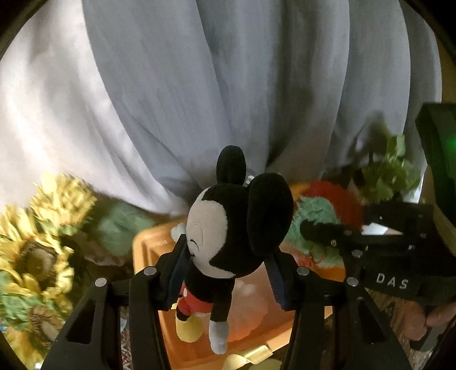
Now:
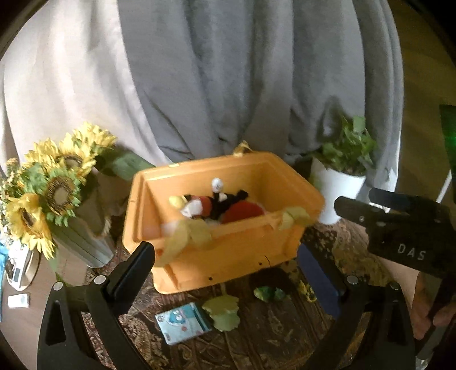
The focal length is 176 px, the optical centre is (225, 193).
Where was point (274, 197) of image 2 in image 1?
hidden
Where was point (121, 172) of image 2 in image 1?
[112, 245]
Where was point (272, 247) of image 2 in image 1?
hidden
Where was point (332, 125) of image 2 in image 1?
[365, 139]
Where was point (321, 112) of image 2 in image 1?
[360, 127]
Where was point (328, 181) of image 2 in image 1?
hidden
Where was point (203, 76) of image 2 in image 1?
[220, 82]
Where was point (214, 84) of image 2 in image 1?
[238, 95]
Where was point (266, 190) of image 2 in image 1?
hidden
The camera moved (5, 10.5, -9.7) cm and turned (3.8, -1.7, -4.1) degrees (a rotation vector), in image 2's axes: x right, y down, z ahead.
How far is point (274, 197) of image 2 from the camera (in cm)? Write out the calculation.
Match in image 1: hidden, so can't triangulate
Depth by eye ≈ 37.3 cm
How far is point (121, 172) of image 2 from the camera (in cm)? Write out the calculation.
Match in image 1: (112, 245)
Lens distortion: too large to triangulate
Depth by eye ≈ 27.7 cm
